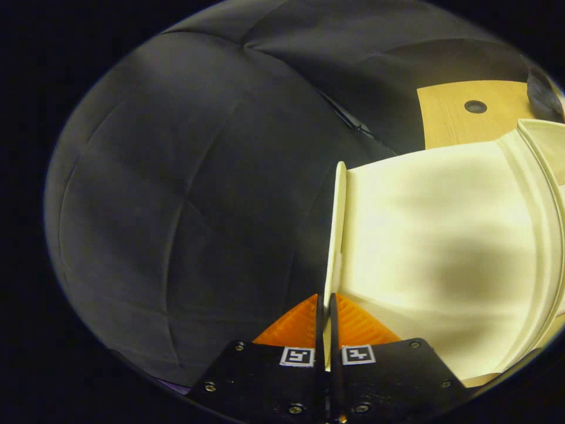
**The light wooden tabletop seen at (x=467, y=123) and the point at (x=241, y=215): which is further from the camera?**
point at (x=241, y=215)

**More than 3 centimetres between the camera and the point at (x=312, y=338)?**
Yes

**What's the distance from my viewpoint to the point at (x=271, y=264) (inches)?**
21

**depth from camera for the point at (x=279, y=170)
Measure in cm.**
52

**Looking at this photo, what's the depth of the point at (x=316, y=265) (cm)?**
60

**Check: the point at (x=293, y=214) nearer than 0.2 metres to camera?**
No

